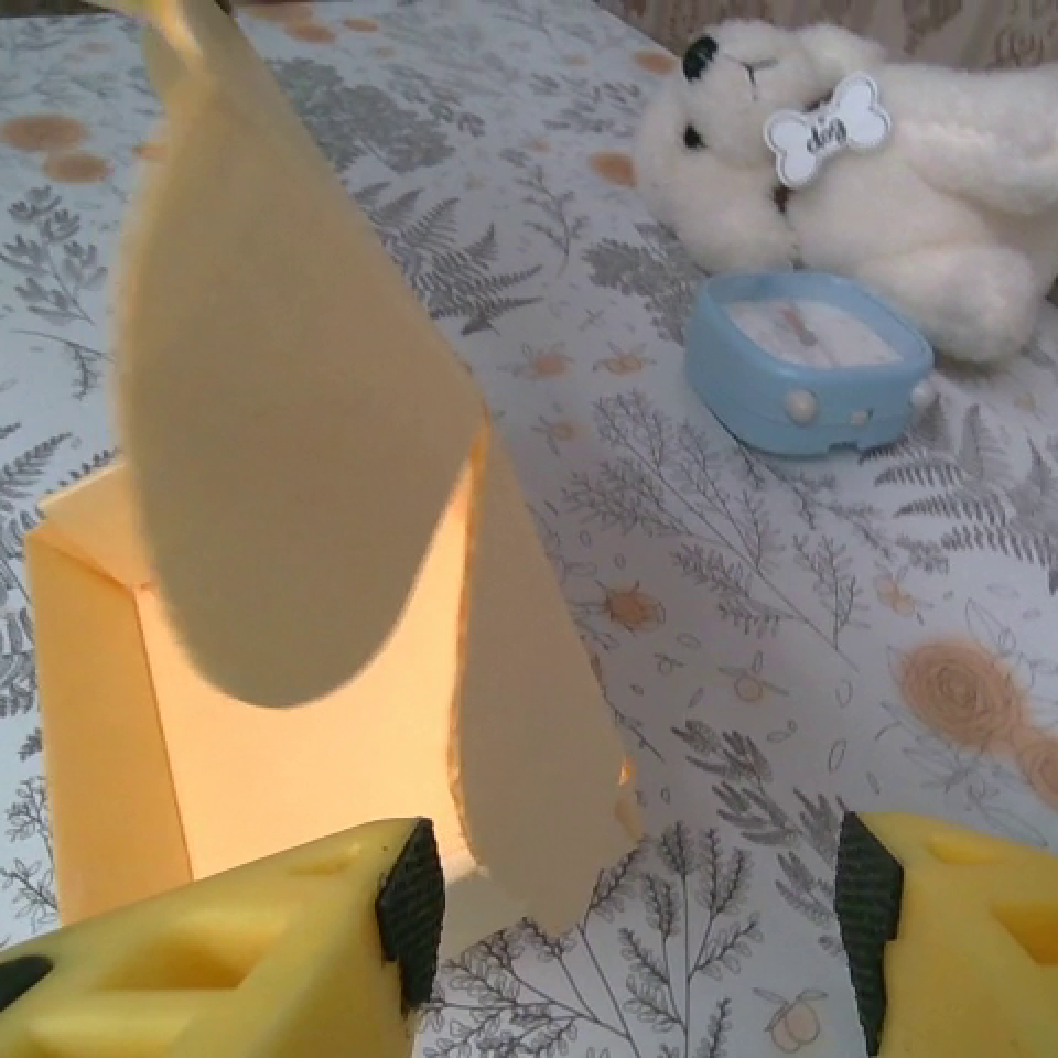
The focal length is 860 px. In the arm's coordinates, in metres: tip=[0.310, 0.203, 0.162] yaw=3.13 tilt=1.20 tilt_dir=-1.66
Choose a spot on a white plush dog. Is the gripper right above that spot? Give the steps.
White plush dog: at (962, 214)
Spot straight below the gripper: below the picture
Offset right in the picture ~ 0.160 m
Offset up in the picture ~ 0.321 m
Picture right, in the arm's axes = (cos(yaw), sin(yaw)) = (cos(3.13), sin(3.13)) = (-1.000, 0.012)
Picture up, in the arm's axes = (-sin(yaw), cos(yaw)) = (-0.012, -1.000)
Move = offset right * picture right + offset up * picture up = 0.160 * (-1.000, 0.012) + 0.321 * (-0.012, -1.000) = (-0.164, -0.319) m
Goal = tip + move = (0.310, 0.203) + (-0.164, -0.319) = (0.146, -0.116) m
Distance to move = sqrt((-0.164)**2 + (-0.319)**2) = 0.359 m
Lined up (within 0.02 m)? 0.359 >= 0.02, so no
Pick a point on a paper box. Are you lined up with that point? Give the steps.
Paper box: at (270, 726)
Spot straight below the gripper: below the picture
Offset right in the picture ~ -0.075 m
Offset up in the picture ~ 0.082 m
Picture right, in the arm's axes = (cos(yaw), sin(yaw)) = (cos(3.13), sin(3.13)) = (-1.000, 0.012)
Picture up, in the arm's axes = (-sin(yaw), cos(yaw)) = (-0.012, -1.000)
Move = offset right * picture right + offset up * picture up = -0.075 * (-1.000, 0.012) + 0.082 * (-0.012, -1.000) = (0.074, -0.083) m
Goal = tip + move = (0.310, 0.203) + (0.074, -0.083) = (0.384, 0.120) m
Distance to move = sqrt(0.074**2 + (-0.083)**2) = 0.111 m
Lined up (within 0.02 m)? 0.111 >= 0.02, so no
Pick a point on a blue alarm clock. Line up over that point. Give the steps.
Blue alarm clock: at (799, 358)
Spot straight below the gripper: below the picture
Offset right in the picture ~ 0.090 m
Offset up in the picture ~ 0.256 m
Picture right, in the arm's axes = (cos(yaw), sin(yaw)) = (cos(3.13), sin(3.13)) = (-1.000, 0.012)
Picture up, in the arm's axes = (-sin(yaw), cos(yaw)) = (-0.012, -1.000)
Move = offset right * picture right + offset up * picture up = 0.090 * (-1.000, 0.012) + 0.256 * (-0.012, -1.000) = (-0.093, -0.255) m
Goal = tip + move = (0.310, 0.203) + (-0.093, -0.255) = (0.217, -0.052) m
Distance to move = sqrt((-0.093)**2 + (-0.255)**2) = 0.271 m
Already lined up (within 0.02 m)? 0.271 >= 0.02, so no
